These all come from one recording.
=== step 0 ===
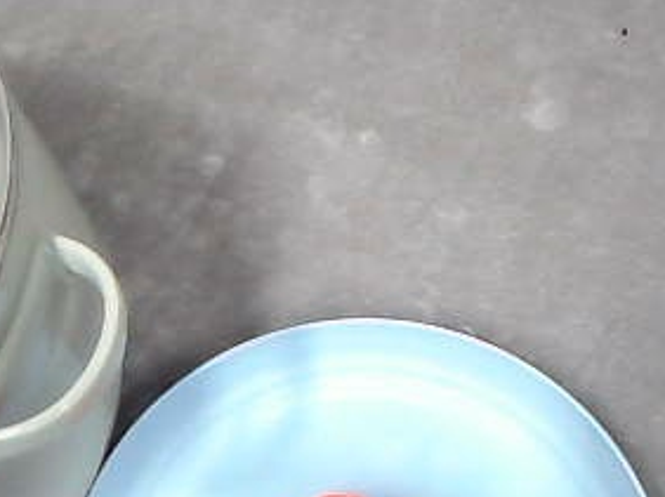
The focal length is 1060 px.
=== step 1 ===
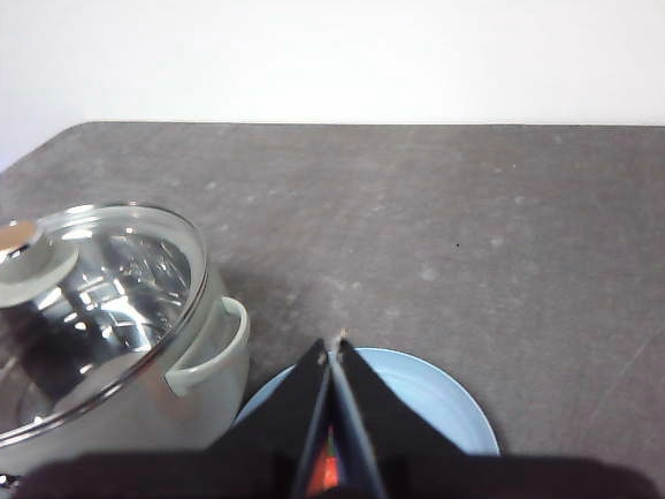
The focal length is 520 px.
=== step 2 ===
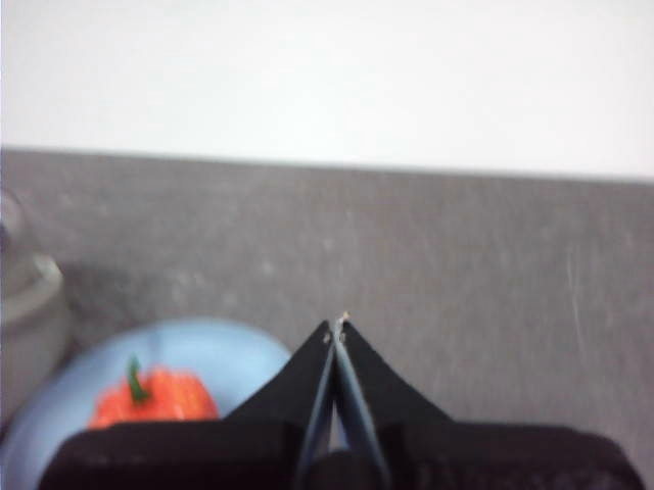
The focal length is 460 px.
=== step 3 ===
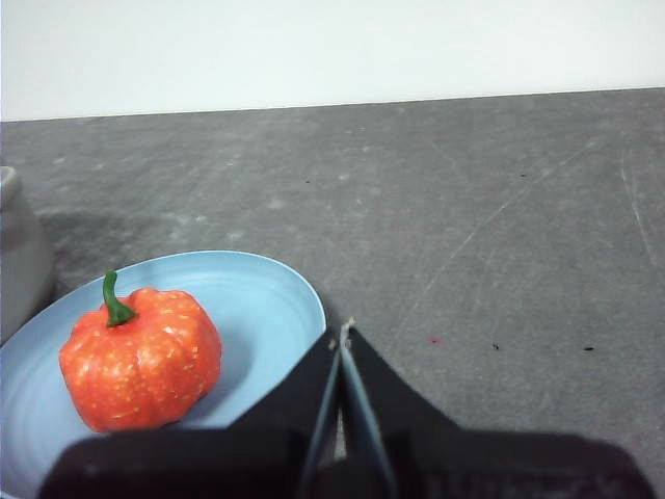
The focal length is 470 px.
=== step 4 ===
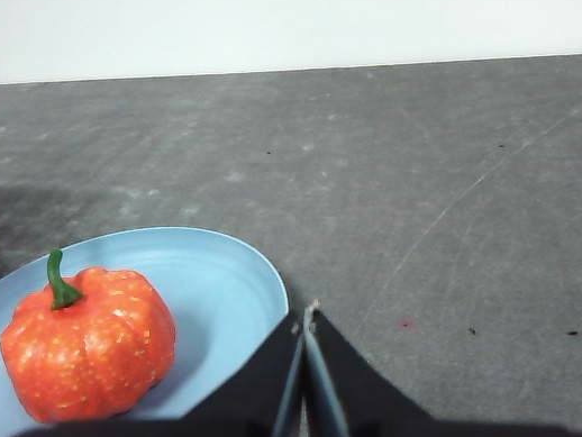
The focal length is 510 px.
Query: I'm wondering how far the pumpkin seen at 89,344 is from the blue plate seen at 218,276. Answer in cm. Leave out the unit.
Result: 11.5
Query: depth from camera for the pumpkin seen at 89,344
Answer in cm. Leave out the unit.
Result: 23.2
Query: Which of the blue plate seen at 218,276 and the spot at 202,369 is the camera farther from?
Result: blue plate seen at 218,276
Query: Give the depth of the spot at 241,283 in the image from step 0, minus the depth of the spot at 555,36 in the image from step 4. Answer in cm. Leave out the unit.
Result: -22.7
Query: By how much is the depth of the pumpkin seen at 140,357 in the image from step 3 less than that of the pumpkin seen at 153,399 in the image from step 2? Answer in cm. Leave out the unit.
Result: 6.9
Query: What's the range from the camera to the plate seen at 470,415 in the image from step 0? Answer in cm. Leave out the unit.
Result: 39.0
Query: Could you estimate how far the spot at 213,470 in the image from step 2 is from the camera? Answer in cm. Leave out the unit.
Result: 5.2
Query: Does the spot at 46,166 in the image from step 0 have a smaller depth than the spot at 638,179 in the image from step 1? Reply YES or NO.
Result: YES.
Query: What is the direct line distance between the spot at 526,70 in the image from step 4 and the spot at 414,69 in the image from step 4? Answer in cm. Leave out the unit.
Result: 14.2
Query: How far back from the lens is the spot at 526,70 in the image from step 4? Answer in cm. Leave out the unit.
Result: 64.3
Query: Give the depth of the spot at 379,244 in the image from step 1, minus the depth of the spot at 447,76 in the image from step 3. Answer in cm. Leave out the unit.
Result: -11.5
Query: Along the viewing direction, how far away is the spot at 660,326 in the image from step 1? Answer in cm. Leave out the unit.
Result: 44.1
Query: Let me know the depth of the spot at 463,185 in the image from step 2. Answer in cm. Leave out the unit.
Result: 71.5
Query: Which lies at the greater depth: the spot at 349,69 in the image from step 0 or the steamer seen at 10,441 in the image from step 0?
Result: spot at 349,69 in the image from step 0
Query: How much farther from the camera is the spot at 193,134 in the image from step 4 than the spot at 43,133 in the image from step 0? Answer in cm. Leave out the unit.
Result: 8.1
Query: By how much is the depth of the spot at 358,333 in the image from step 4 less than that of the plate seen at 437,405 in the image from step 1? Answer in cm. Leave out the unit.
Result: 11.4
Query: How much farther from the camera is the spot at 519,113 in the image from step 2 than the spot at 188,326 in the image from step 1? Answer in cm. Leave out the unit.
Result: 36.7
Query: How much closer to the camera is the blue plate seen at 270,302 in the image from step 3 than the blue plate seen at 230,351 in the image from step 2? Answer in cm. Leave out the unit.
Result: 6.7
